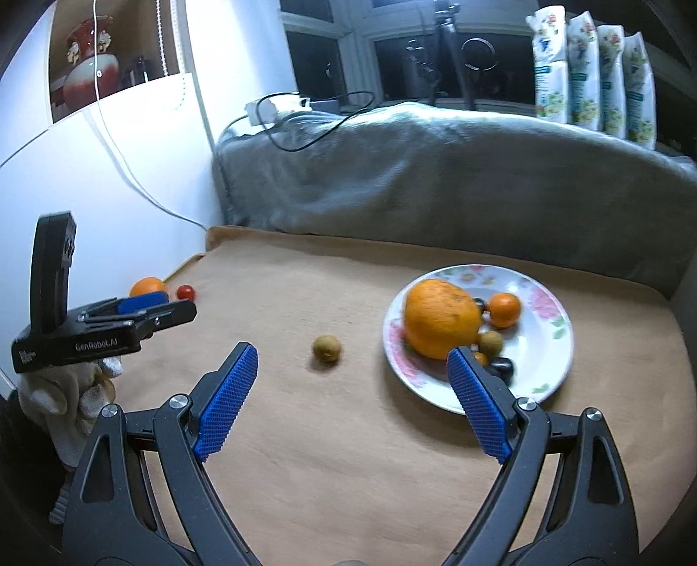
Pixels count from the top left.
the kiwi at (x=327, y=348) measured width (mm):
28
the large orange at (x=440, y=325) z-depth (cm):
19.6
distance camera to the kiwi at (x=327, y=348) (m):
0.242
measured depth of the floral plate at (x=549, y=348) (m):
0.185
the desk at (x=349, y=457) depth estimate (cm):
17.1
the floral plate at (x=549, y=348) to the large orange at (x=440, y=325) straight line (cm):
11.3
